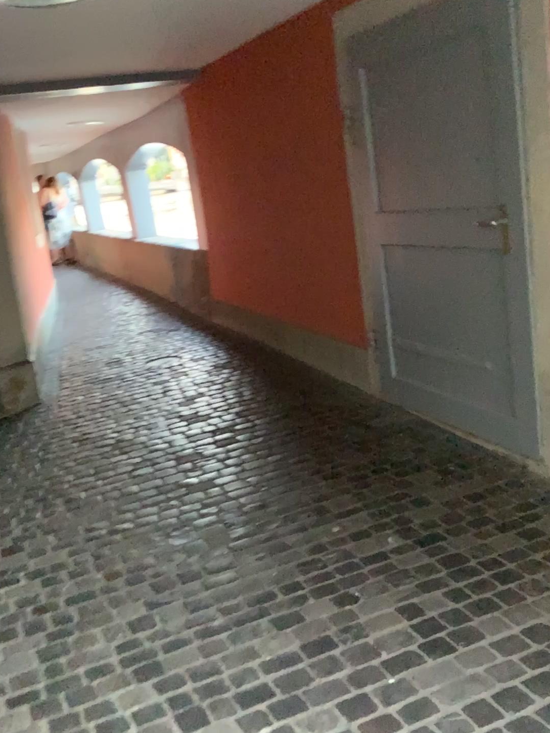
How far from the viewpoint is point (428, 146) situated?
357 cm

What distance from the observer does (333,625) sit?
245 cm

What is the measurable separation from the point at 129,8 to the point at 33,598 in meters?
2.51

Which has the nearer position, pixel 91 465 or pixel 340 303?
pixel 91 465

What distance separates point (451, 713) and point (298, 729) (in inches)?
15.0

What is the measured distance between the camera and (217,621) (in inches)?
100

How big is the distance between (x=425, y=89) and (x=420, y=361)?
1.32 meters

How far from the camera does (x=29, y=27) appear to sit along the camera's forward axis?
3754mm

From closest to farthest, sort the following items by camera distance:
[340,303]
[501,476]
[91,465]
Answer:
1. [501,476]
2. [91,465]
3. [340,303]

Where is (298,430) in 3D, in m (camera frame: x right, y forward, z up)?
(0.12, 4.20, -0.33)

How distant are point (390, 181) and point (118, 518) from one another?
2.03 m

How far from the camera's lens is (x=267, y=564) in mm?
2867

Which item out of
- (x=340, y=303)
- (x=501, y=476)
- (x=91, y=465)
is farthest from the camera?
(x=340, y=303)

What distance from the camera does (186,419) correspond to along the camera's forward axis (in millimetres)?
4584

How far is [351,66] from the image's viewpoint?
4031 mm

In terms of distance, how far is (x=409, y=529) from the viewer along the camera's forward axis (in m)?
2.99

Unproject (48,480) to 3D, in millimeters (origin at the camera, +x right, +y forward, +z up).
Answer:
(-1077, 3932, -542)

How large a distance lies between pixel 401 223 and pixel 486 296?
718 millimetres

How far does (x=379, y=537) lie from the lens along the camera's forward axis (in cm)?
296

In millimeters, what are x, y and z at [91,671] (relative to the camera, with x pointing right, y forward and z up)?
(-526, 2375, -874)

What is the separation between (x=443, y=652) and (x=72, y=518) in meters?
1.78
